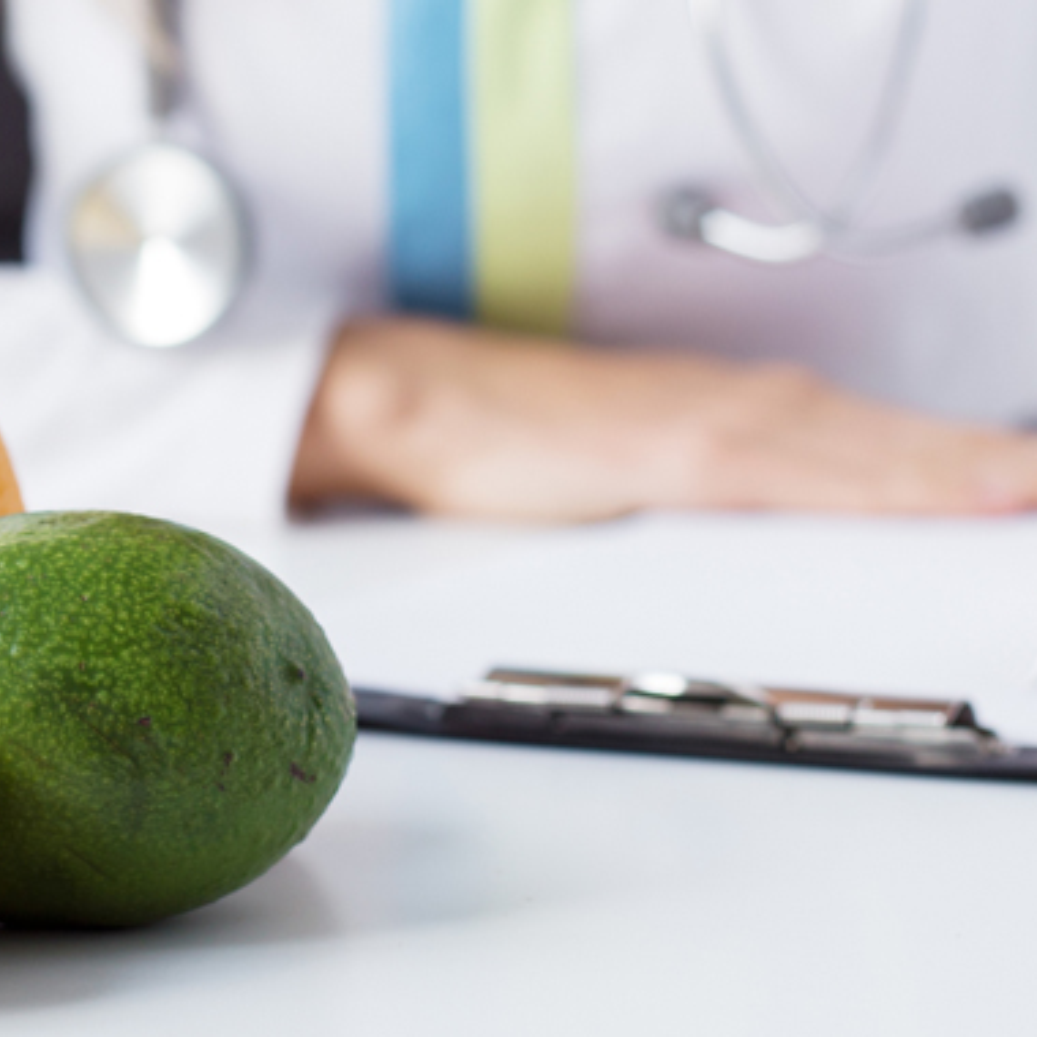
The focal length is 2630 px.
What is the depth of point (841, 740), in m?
0.472
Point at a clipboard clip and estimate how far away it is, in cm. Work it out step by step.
Location: (719, 713)
Endpoints: (457, 702), (1000, 740)
Size in the image = √((1000 - 457)² + (740 - 702)²) = 544 px
Physical size ≈ 10.0 cm
Depth = focal length · physical size / size in the image = 2630 · 10.0 / 544 = 48.3 cm
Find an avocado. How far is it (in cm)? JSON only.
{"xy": [105, 708], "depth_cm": 33.8}
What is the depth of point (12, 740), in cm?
33.6
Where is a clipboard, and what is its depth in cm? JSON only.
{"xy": [877, 727], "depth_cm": 47.3}
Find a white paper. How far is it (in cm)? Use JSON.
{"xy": [814, 623], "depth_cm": 59.3}
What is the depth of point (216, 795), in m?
0.344
